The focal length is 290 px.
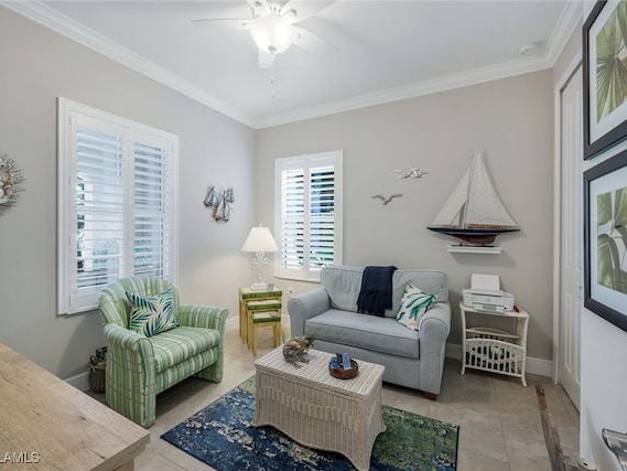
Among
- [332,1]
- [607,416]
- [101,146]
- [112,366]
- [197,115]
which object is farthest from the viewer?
[197,115]

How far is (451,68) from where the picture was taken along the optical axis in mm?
2904

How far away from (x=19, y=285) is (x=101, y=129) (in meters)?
1.36

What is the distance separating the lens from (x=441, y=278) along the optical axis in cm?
287

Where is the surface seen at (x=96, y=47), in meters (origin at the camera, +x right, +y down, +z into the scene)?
(-1.84, -1.59, 2.51)

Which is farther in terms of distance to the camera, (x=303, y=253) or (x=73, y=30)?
(x=303, y=253)

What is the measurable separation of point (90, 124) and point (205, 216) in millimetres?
1412

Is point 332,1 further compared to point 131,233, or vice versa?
point 131,233

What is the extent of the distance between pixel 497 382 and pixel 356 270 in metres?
1.62

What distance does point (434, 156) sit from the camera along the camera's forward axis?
3.16 metres

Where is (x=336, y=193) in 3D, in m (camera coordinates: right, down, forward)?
(0.29, -0.53, 3.70)

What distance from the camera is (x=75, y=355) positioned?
2.42 m

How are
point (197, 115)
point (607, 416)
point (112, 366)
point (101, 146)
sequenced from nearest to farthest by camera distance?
point (607, 416)
point (112, 366)
point (101, 146)
point (197, 115)

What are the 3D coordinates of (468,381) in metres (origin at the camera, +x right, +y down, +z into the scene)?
(1.39, 1.31, 2.62)

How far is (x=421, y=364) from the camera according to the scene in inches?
91.6

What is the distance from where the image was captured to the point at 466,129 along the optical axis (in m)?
3.01

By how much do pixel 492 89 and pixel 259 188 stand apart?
303cm

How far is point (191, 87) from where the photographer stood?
3.29 meters

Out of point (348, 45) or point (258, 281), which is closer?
point (348, 45)

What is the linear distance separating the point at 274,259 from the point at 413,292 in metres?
2.06

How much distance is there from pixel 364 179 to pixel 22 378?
10.6 feet

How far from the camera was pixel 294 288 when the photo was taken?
4.03m

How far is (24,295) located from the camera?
7.03ft
